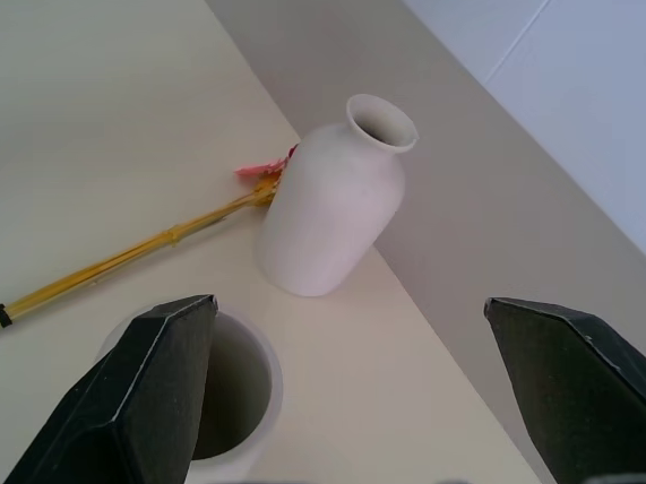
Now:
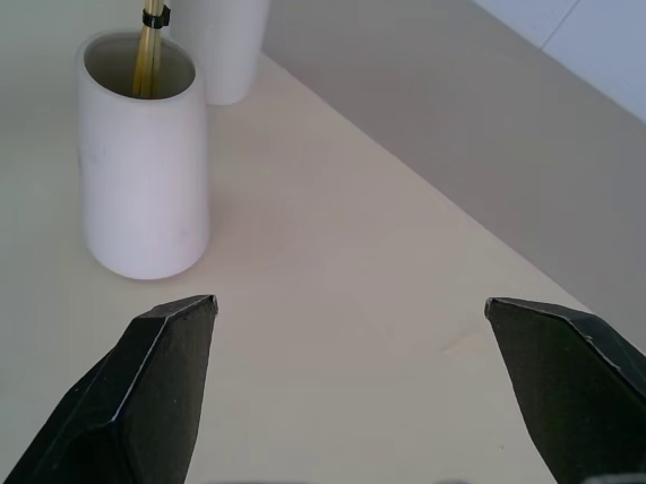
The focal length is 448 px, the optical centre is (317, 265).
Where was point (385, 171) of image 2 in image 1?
[470, 417]
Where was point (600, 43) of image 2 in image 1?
out of view
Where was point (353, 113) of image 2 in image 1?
[448, 326]
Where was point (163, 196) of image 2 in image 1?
out of view
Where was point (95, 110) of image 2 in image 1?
hidden
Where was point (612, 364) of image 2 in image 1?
on the gripper
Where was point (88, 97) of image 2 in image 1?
hidden
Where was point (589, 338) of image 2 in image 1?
on the gripper
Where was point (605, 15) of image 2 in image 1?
out of view
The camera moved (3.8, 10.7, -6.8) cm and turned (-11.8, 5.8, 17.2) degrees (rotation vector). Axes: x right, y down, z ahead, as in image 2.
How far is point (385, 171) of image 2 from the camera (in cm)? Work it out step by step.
In image 1: (470, 417)
Lens distortion: small
Without the rotation = (470, 417) rotated by (11.8, -5.8, -17.2) degrees = (439, 276)
Shift in y = 276 - 171 = 105 px
Pixels from centre = 276 - 265 = 11 px
Depth = (focal length * move down - pixels from centre * move ahead) / shift = (448 * 10.7 - 11 * (-6.8)) / 105 = (4793.6 - (-74.8)) / 105 = 4868.4 / 105 = 46.4 cm
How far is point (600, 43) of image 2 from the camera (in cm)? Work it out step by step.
In image 1: out of view, so can't triangulate
Depth by eye ≈ 59.6 cm
